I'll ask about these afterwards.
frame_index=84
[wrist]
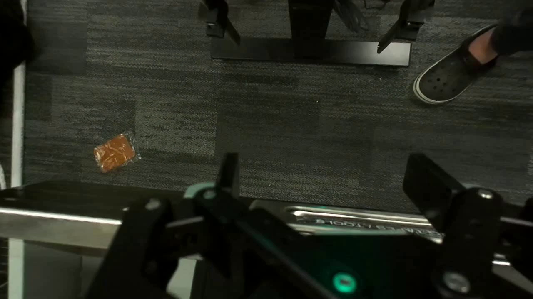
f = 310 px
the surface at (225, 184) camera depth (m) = 0.12
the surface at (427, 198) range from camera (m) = 0.14
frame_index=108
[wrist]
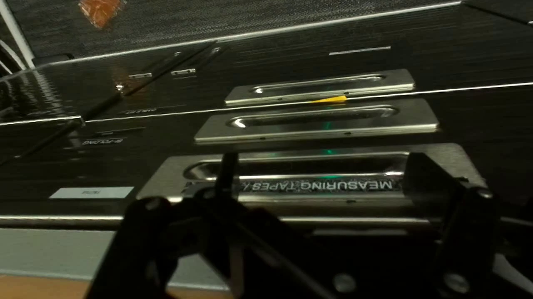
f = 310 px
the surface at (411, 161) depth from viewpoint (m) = 0.16
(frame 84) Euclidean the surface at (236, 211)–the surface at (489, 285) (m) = 0.07
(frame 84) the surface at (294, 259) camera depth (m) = 0.07
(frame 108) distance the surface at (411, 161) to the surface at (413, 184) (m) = 0.01
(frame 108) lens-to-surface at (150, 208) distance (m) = 0.10
